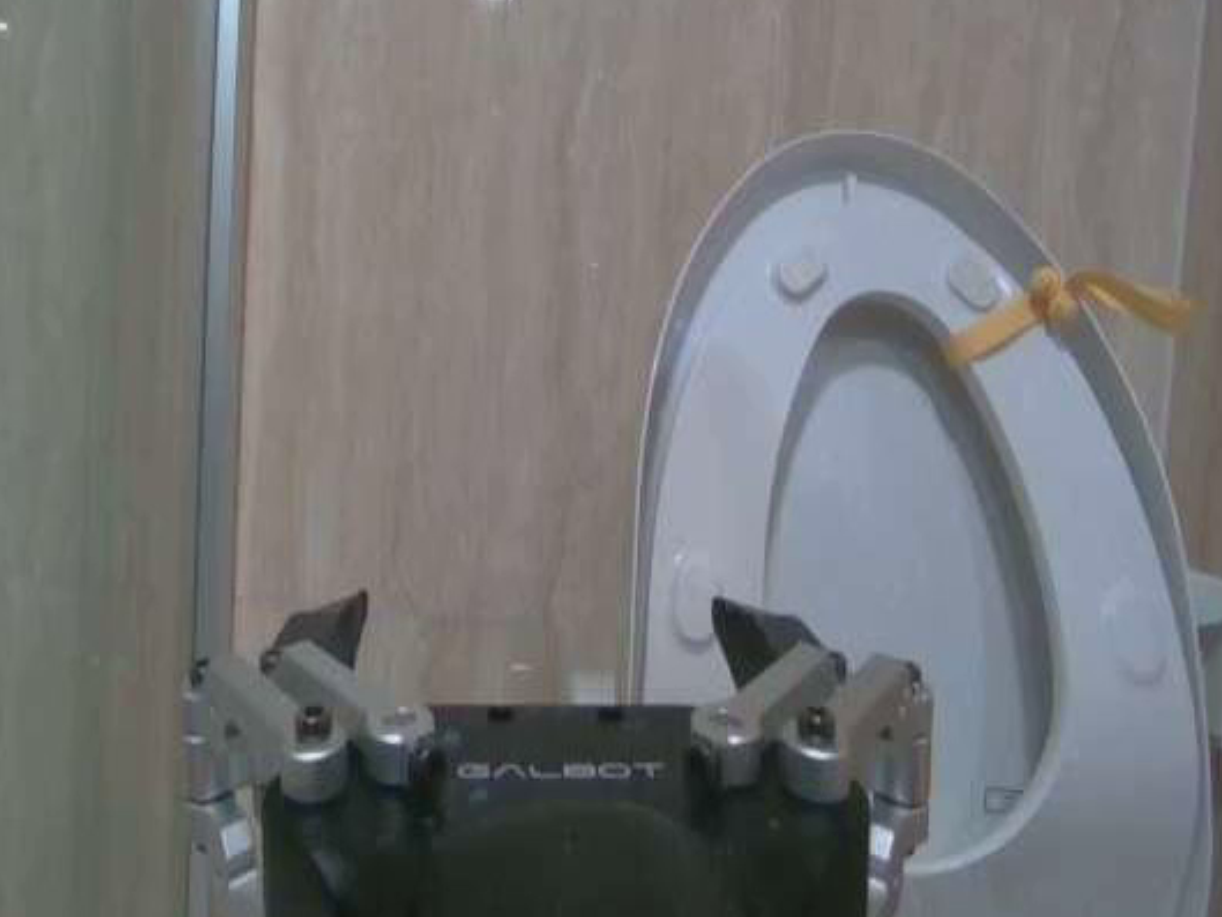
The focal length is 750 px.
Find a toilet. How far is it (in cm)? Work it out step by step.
Location: (971, 523)
Edge pixels: (638, 530), (1176, 530)
Apparent size = 1176 − 638 = 538 px
Real size ≈ 36.3 cm
Distance = focal length × real size ÷ apparent size = 750 × 36.3 ÷ 538 = 50.6 cm
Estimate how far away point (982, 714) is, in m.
0.551
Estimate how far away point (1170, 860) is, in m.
0.477
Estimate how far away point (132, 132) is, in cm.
75.4
